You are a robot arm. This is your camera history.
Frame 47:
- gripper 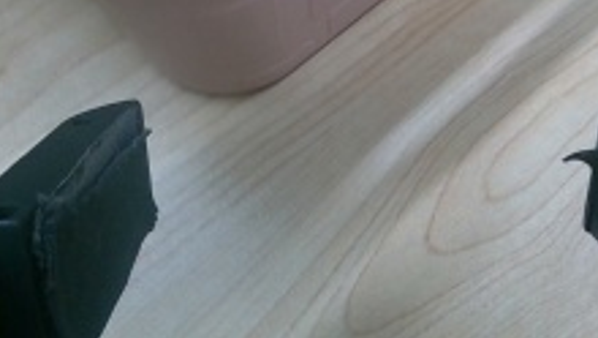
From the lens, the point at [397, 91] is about seven inches away.
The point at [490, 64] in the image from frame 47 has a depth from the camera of seven inches.
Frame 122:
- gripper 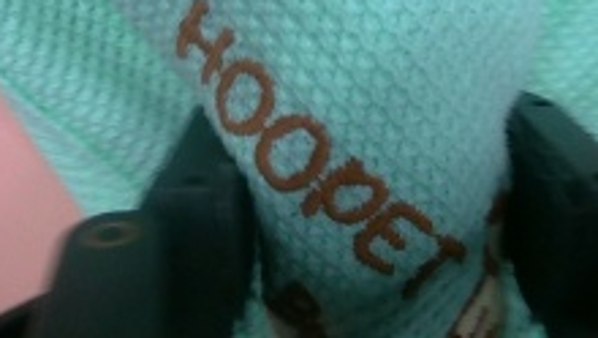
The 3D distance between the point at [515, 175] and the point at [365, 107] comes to one inch.
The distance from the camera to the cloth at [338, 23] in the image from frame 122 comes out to three inches.
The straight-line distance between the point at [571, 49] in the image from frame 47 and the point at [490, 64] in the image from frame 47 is one inch.
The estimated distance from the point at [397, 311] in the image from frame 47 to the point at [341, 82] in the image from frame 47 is three inches.
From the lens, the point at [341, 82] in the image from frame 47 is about seven inches away.
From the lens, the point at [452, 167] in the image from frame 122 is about three inches away.
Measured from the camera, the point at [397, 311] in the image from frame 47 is six inches away.
